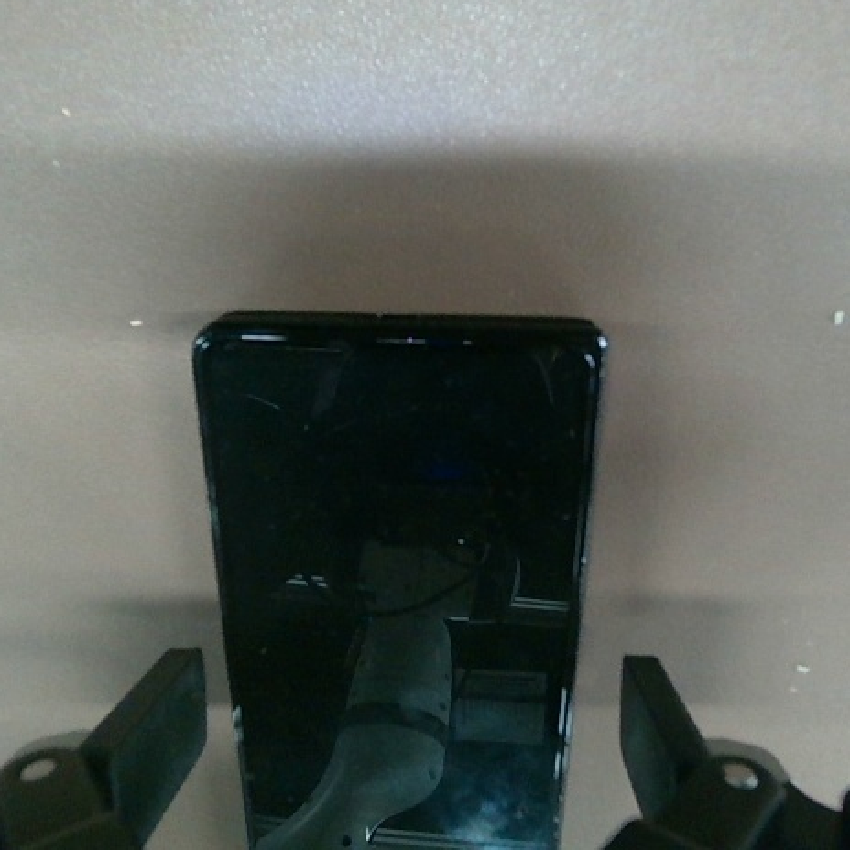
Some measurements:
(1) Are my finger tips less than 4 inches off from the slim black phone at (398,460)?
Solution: Yes.
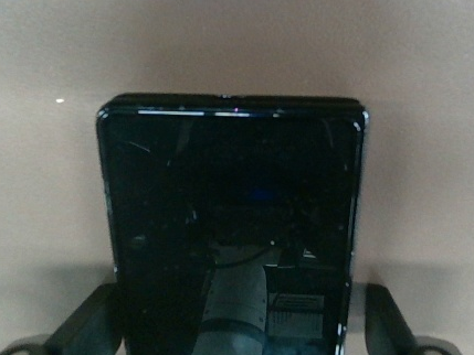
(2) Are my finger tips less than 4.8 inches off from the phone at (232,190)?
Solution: Yes.
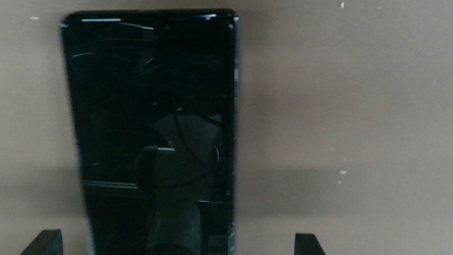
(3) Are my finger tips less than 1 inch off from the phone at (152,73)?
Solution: No.
